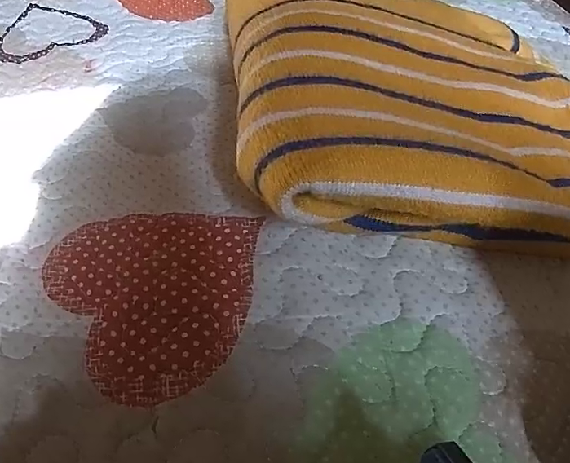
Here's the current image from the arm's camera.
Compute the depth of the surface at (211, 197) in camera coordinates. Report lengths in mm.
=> 228
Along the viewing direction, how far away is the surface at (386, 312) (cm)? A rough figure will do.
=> 19
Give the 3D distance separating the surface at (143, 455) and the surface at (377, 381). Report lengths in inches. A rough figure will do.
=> 3
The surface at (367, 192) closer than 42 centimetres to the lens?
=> Yes.
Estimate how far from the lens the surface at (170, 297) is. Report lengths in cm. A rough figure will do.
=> 18
